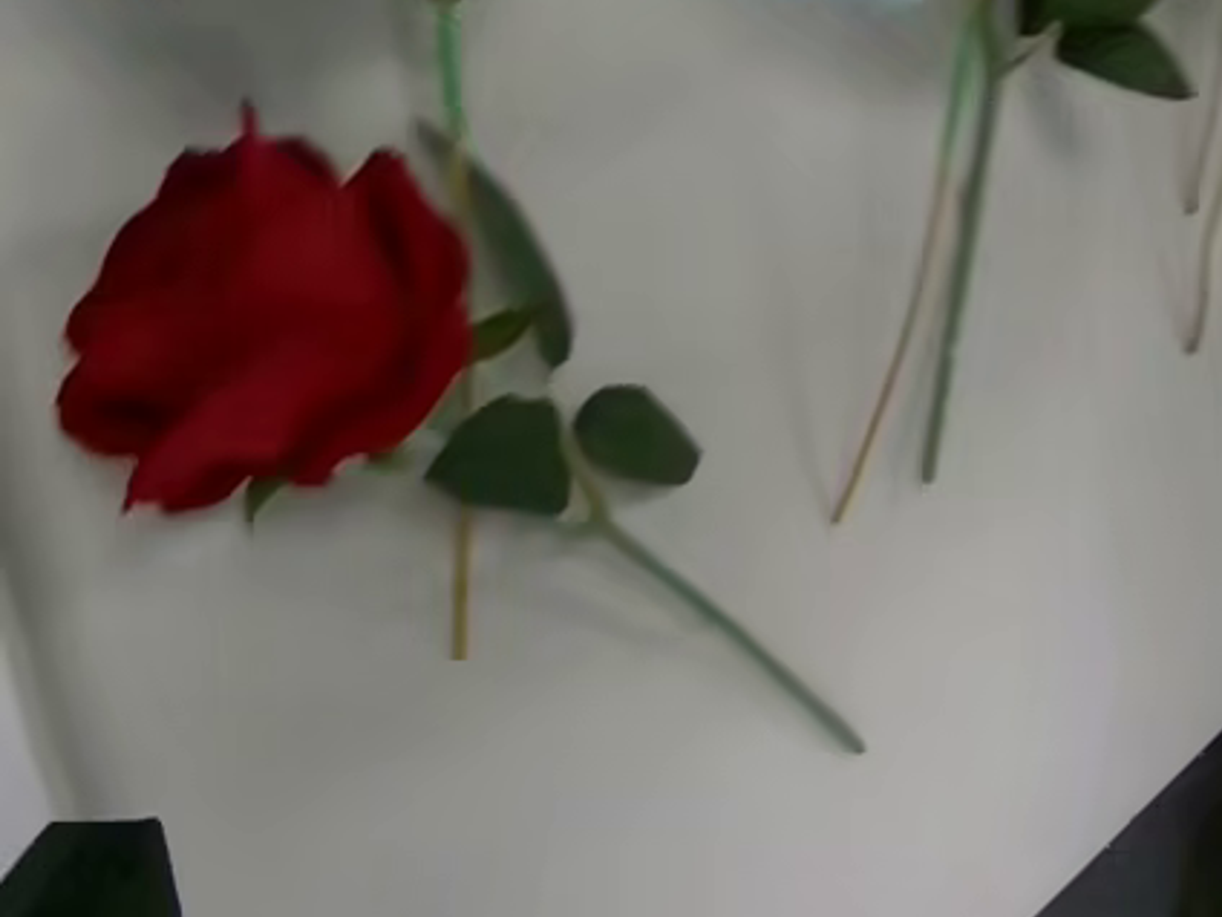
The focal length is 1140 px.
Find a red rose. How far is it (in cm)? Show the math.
Pixel: (252, 307)
Opposite edges: (103, 452), (419, 192)
Size in the image = sqrt((419 - 103)**2 + (452 - 192)**2) = 409 px
Actual size ~ 8.1 cm
Depth = focal length * actual size / size in the image = 1140 * 8.1 / 409 = 22.6 cm
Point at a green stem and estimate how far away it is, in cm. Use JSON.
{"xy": [992, 90], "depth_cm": 45.3}
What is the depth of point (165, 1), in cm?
26.0
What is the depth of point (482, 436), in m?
0.281
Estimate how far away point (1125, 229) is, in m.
0.519
